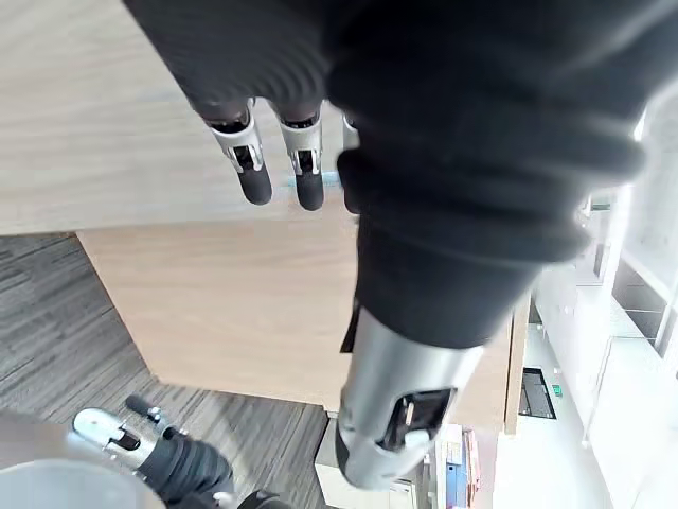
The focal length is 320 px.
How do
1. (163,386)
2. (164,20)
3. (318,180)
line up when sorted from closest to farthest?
(164,20), (318,180), (163,386)

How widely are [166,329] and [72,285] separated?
202 mm

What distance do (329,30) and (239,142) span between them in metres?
0.11

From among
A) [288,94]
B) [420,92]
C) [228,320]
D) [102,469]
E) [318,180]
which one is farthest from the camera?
[228,320]

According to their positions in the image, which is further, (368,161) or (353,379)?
(353,379)

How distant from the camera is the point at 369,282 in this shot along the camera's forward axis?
3.36 inches

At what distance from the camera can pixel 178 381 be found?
816mm

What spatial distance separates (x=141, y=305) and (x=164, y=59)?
782mm

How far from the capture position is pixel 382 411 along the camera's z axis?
0.346 ft

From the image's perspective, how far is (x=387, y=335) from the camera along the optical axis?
89mm

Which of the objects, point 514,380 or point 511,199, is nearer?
point 511,199

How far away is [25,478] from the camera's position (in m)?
0.19

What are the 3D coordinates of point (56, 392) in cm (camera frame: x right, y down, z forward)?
(-57.6, 25.6, 63.1)

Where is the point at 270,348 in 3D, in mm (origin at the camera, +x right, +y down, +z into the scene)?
(-163, 178, 676)

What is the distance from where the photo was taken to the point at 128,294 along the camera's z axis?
72.1 centimetres

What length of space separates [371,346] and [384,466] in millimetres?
60

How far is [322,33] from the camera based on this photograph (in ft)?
0.21

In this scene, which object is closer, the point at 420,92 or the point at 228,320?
the point at 420,92

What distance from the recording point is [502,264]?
5.4cm

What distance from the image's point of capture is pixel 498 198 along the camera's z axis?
47 millimetres

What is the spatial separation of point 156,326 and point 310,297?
0.42 m

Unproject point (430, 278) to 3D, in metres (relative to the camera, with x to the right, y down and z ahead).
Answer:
(0.017, 0.003, 0.065)

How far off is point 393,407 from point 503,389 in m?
0.57
